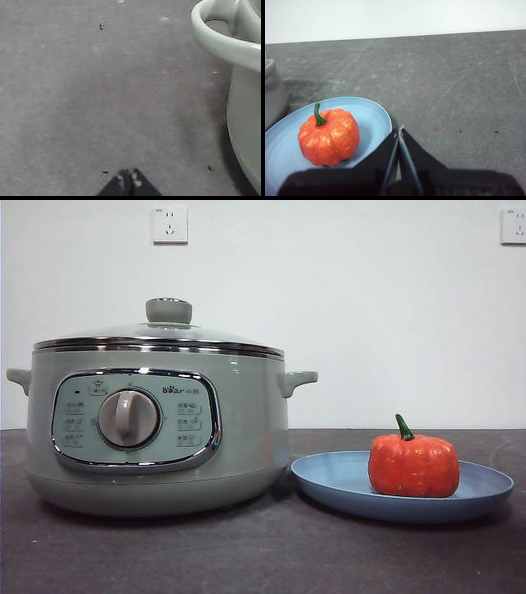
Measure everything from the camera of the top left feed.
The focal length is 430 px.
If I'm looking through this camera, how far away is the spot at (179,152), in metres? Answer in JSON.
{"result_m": 0.322}

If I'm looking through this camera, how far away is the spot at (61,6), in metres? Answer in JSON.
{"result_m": 0.569}

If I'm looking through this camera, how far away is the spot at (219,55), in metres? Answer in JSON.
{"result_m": 0.206}

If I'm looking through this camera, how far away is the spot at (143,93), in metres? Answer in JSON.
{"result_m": 0.388}

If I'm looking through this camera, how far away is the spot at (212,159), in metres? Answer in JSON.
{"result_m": 0.315}

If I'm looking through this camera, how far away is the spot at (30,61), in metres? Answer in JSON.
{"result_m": 0.448}

